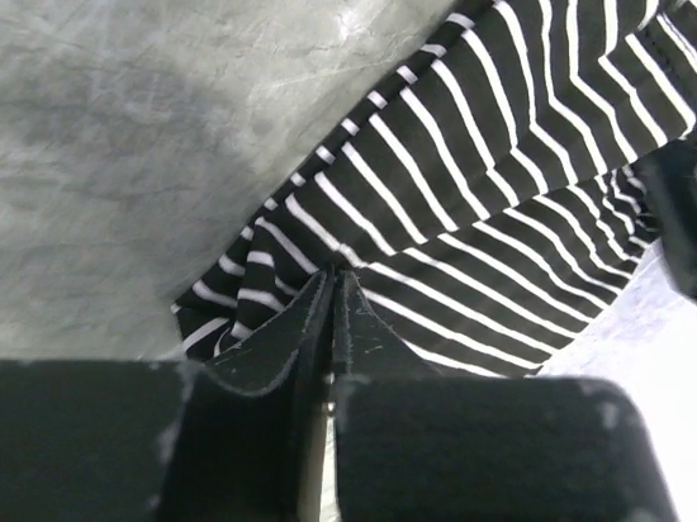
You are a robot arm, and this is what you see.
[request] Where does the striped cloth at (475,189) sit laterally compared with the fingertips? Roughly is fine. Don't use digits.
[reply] forty-four millimetres to the right
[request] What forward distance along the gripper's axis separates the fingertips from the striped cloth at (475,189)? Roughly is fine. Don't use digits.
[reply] twenty-seven millimetres
